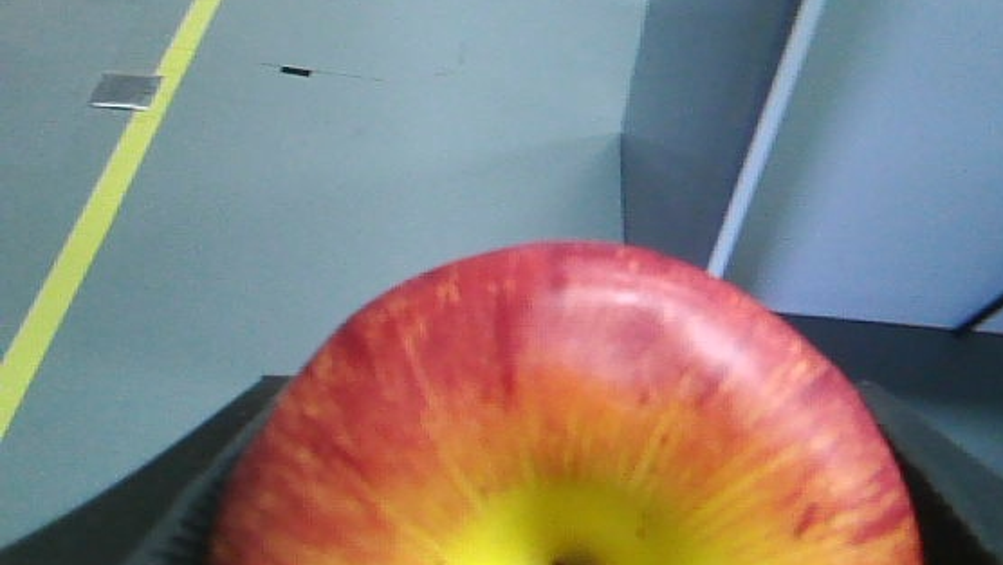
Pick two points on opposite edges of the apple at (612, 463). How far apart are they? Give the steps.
Physical size ~ 6.6 cm
Edge pixels: (240, 463), (893, 463)
Size in pixels = 893 - 240 = 653 px
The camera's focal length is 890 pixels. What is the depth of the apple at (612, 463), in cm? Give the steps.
Distance from the camera = focal length * physical size / size in pixels = 890 * 6.6 / 653 = 9.0 cm
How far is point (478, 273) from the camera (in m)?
0.098
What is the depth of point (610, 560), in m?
0.086
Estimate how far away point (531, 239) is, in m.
1.672
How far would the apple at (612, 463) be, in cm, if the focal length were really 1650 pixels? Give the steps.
Distance from the camera = focal length * physical size / size in pixels = 1650 * 6.6 / 653 = 16.7 cm
